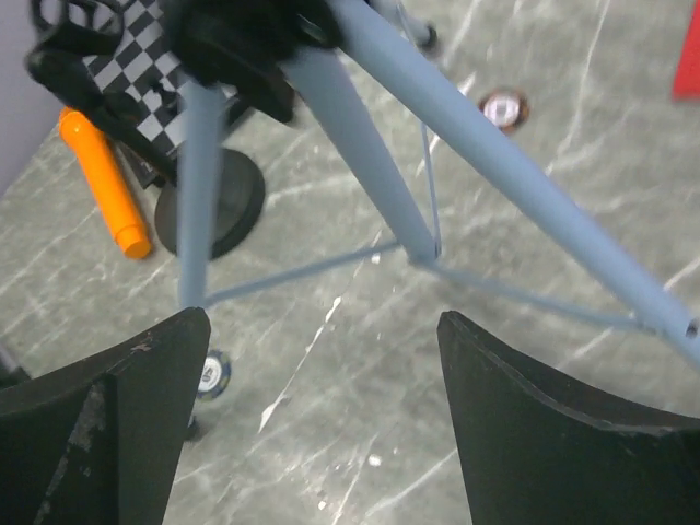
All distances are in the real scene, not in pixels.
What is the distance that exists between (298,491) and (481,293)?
0.182 metres

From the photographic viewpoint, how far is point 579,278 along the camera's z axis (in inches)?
11.97

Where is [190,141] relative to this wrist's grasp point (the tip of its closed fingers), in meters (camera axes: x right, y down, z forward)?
(-0.045, -0.059, 0.012)

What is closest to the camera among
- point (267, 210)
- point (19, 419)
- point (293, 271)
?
point (19, 419)

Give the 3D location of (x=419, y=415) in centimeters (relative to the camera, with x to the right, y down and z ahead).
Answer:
(4.5, 9.8, 30.7)

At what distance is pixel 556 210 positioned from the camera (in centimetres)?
15.0

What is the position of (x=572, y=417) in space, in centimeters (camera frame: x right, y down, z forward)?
(3.2, 2.2, 6.8)

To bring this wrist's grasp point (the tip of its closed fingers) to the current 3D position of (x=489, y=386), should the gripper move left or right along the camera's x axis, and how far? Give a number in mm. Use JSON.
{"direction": "right", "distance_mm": 39}

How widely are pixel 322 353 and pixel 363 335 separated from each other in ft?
0.112

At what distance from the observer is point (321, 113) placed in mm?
174

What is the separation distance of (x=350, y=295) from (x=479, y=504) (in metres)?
0.255

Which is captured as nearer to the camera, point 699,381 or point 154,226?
point 699,381

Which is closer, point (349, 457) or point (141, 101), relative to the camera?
point (349, 457)

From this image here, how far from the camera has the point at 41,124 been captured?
63.3cm

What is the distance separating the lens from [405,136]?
0.397 meters

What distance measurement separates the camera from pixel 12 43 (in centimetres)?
57.4

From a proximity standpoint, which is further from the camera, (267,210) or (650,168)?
(267,210)

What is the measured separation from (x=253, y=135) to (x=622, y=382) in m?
0.371

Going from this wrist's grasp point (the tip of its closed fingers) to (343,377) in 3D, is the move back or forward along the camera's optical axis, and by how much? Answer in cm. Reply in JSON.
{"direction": "forward", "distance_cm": 18.7}

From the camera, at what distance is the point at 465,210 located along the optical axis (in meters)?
0.351

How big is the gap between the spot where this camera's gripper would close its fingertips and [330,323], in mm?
209

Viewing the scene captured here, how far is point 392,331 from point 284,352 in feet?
0.279

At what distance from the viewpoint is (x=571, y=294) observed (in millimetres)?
302

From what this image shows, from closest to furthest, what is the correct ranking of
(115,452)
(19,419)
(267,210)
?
(19,419) < (115,452) < (267,210)

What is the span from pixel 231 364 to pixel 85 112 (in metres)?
0.211

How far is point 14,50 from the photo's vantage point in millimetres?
578

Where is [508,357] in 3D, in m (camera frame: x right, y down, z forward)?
(0.034, 0.020, 0.103)
